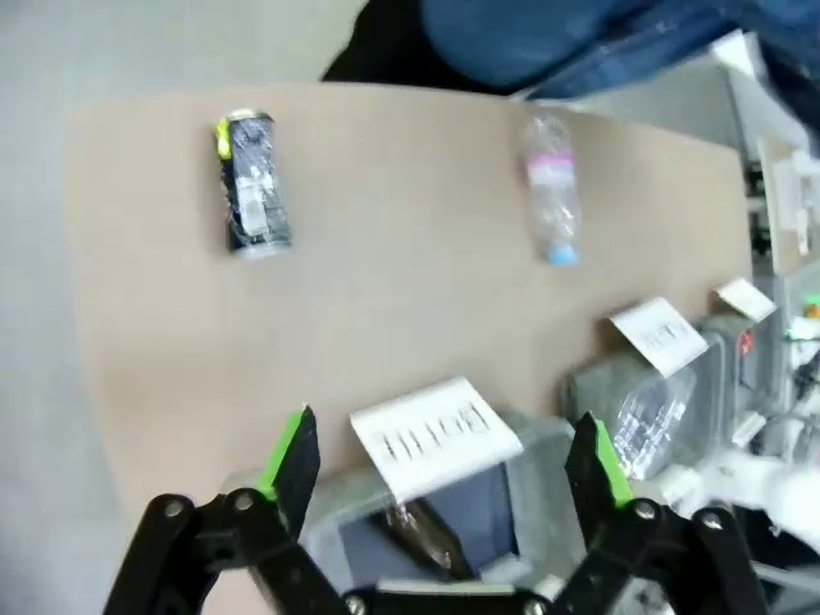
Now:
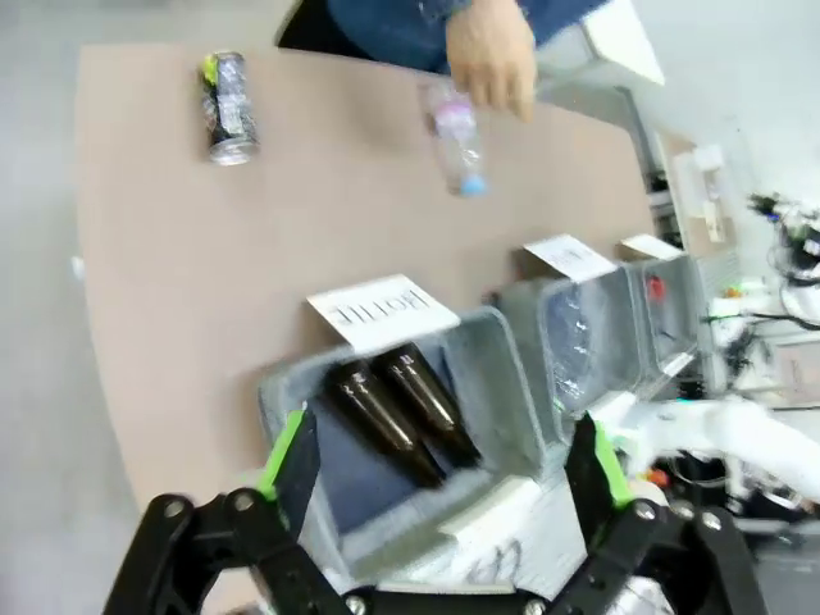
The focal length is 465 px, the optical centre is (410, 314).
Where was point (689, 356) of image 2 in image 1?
[763, 420]
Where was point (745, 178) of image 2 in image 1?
out of view
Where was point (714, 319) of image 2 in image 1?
[792, 341]
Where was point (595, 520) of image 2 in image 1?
on the gripper
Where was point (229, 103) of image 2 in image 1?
[251, 188]
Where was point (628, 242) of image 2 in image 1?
[723, 292]
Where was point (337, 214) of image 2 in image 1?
[393, 305]
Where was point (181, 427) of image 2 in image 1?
hidden
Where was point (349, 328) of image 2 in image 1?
[392, 468]
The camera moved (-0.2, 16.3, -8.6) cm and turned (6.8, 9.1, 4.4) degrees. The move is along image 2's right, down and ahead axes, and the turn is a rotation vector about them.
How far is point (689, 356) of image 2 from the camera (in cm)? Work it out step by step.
Match in image 1: (763, 420)
Lens distortion: too large to triangulate
Depth by eye ≈ 87.8 cm
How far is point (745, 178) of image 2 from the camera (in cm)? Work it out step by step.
Match in image 1: out of view, so can't triangulate
Depth by eye ≈ 244.0 cm
